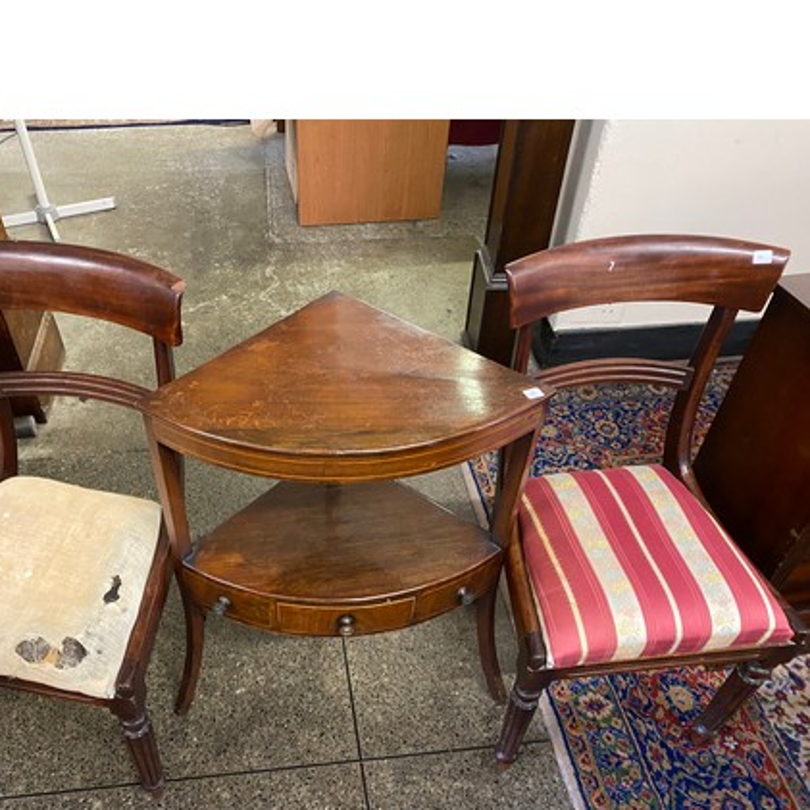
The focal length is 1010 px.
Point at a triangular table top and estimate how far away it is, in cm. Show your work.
Position in the image: (345, 401)
Edge pixels: (149, 405), (545, 393)
Span in pixels = sqrt((545 - 149)^2 + (405 - 393)^2) = 396 px
Actual span: about 58.8 cm
Depth = focal length * actual span / span in pixels = 1010 * 58.8 / 396 = 150.0 cm
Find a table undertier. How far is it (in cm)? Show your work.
Position in the image: (341, 558)
Edge pixels: (183, 566), (499, 555)
Span in pixels = sqrt((499 - 183)^2 + (566 - 555)^2) = 316 px
Actual span: about 55.2 cm
Depth = focal length * actual span / span in pixels = 1010 * 55.2 / 316 = 176.4 cm
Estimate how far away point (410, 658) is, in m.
2.216
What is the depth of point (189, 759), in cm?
203.9
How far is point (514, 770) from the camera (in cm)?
202.0
